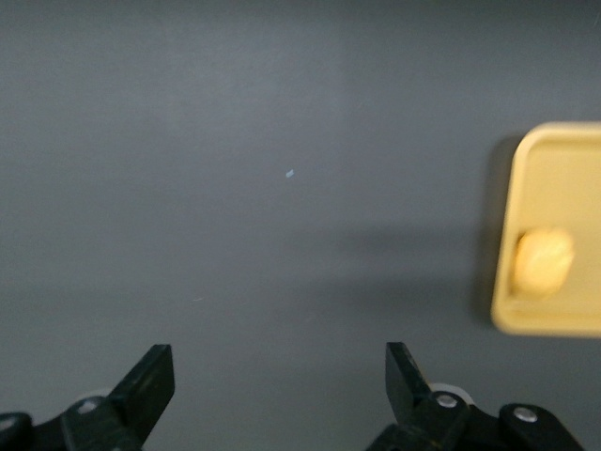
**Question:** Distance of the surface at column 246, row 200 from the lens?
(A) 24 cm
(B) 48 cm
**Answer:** B

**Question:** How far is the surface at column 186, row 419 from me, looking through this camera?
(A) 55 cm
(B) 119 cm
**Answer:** A

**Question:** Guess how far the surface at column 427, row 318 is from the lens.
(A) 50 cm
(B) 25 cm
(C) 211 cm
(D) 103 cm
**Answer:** A

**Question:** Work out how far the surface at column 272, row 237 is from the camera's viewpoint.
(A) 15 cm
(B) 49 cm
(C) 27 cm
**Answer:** B

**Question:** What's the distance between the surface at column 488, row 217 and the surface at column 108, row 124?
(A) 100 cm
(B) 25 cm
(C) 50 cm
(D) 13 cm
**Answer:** C

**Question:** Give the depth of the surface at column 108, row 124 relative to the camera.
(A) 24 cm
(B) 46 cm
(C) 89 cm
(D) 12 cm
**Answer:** B

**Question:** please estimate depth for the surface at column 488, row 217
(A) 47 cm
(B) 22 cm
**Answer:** A

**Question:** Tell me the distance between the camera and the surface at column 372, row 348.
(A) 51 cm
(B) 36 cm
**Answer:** A

